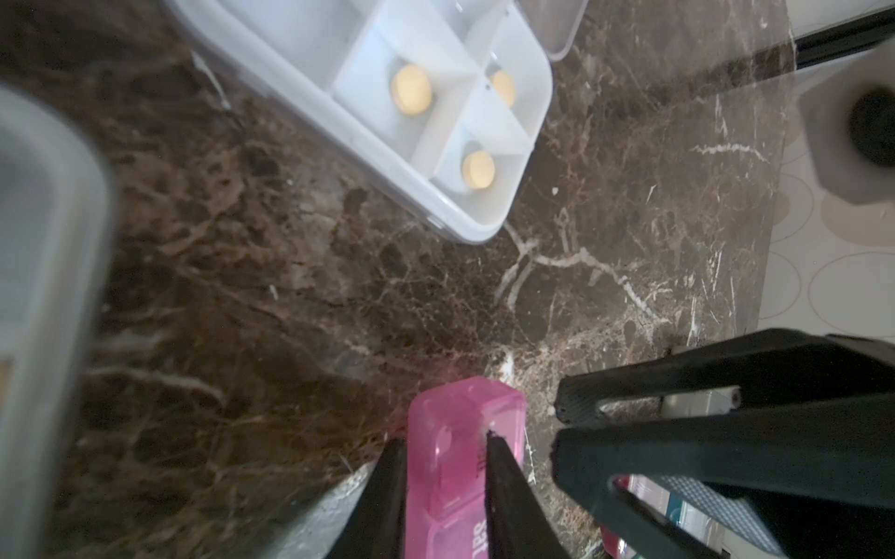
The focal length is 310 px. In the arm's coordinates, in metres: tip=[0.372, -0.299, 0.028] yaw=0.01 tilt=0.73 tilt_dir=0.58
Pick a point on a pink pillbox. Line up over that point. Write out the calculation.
Pink pillbox: pixel (465, 411)
Where the gripper would land: (443, 457)
Error right in the picture: about 0.003 m
Error up in the picture: about 0.015 m
Picture right, in the arm's axes = (cos(yaw), sin(yaw)) = (cos(0.01), sin(0.01)) = (1.000, 0.010)
Picture up, in the arm's axes = (-sin(yaw), cos(yaw)) = (-0.010, 1.000)
Move = error right * picture right + error up * picture up = 0.003 * (1.000, 0.010) + 0.015 * (-0.010, 1.000) = (0.003, 0.015) m
Goal = tip + move = (0.372, -0.299) + (0.003, 0.015) = (0.375, -0.284) m
Length of the move = sqrt(0.003^2 + 0.015^2) = 0.015 m
Lined up to begin with (within 0.02 m)? 0.015 < 0.02, so yes
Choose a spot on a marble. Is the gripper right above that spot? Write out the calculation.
Marble: pixel (243, 290)
Where the gripper would land: (443, 457)
Error right in the picture: about -0.048 m
Error up in the picture: about 0.050 m
Picture right, in the arm's axes = (cos(yaw), sin(yaw)) = (cos(0.01), sin(0.01)) = (1.000, 0.010)
Picture up, in the arm's axes = (-sin(yaw), cos(yaw)) = (-0.010, 1.000)
Move = error right * picture right + error up * picture up = -0.048 * (1.000, 0.010) + 0.050 * (-0.010, 1.000) = (-0.049, 0.050) m
Goal = tip + move = (0.372, -0.299) + (-0.049, 0.050) = (0.323, -0.249) m
Length of the move = sqrt((-0.049)^2 + 0.050^2) = 0.070 m
Lined up (within 0.02 m)? 0.070 >= 0.02, so no
